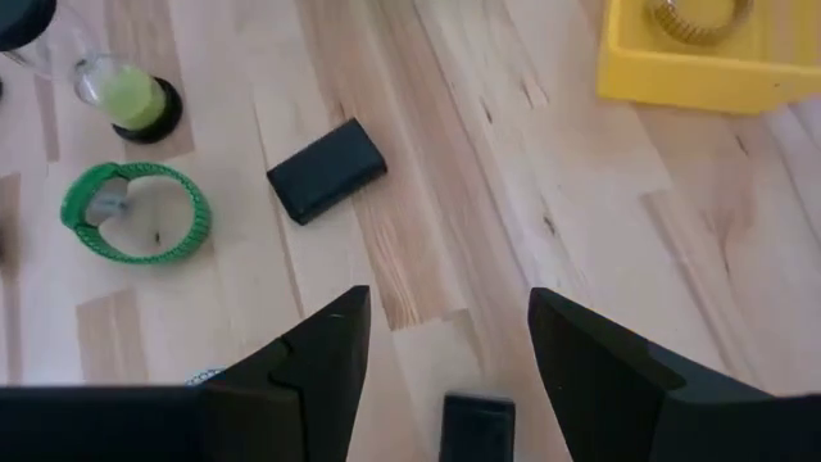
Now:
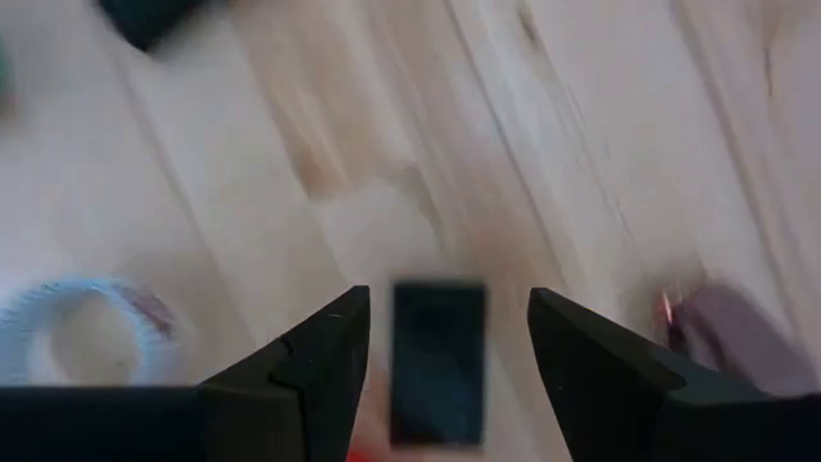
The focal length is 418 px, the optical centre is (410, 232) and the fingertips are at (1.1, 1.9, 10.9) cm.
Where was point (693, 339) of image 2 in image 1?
out of view
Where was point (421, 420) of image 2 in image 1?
out of view
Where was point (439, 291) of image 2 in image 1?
[479, 404]
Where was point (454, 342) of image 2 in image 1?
[489, 445]
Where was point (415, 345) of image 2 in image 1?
[458, 445]
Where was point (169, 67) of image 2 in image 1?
[315, 234]
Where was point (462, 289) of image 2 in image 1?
[496, 402]
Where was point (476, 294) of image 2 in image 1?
[508, 410]
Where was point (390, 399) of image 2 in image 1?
out of view
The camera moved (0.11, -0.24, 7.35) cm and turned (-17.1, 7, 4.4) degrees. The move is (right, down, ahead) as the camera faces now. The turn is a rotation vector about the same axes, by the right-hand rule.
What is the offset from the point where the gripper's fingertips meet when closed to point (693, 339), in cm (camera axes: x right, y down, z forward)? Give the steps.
In image 1: out of view, so can't triangulate
Estimated depth ≈ 14.2 cm
Right of the camera = (x - centre x) * depth / focal length = (693 - 410) * 14.2 / 418 = 9.6 cm
Down from the camera = (y - centre y) * depth / focal length = (339 - 232) * 14.2 / 418 = 3.6 cm
From the fingertips = (right, down, depth) - fingertips = (9.6, 3.6, 14.2) - (1.1, 1.9, 10.9) = (8.5, 1.7, 3.3) cm
If I closed now, would that point be between the fingertips? no
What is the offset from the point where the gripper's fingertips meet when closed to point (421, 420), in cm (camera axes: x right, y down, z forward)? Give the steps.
In image 1: out of view, so can't triangulate
Estimated depth ≈ 15.0 cm
Right of the camera = (x - centre x) * depth / focal length = (421 - 410) * 15.0 / 418 = 0.4 cm
Down from the camera = (y - centre y) * depth / focal length = (420 - 232) * 15.0 / 418 = 6.7 cm
From the fingertips = (right, down, depth) - fingertips = (0.4, 6.7, 15.0) - (1.1, 1.9, 10.9) = (-0.7, 4.8, 4.1) cm
If I closed now, would that point be between the fingertips? no
